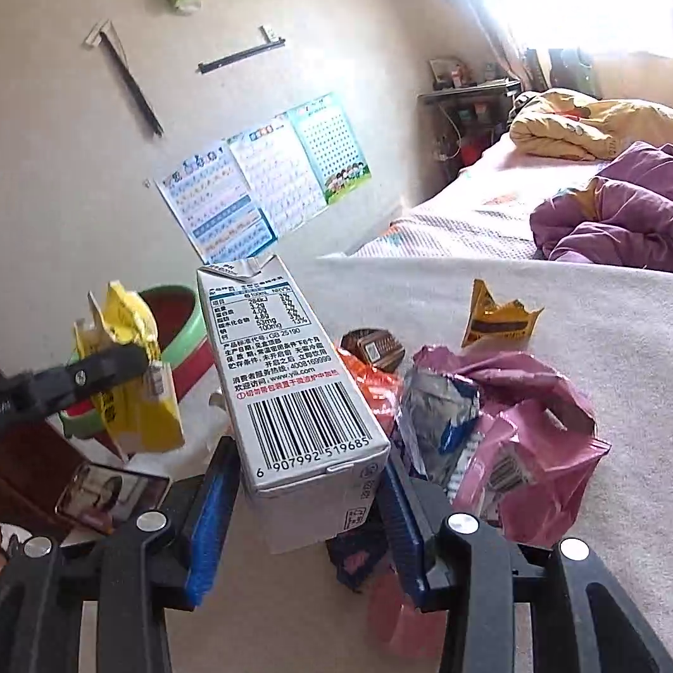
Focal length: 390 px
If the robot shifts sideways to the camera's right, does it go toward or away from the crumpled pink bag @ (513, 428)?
Toward.
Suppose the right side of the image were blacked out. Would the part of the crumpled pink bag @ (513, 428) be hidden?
Yes.
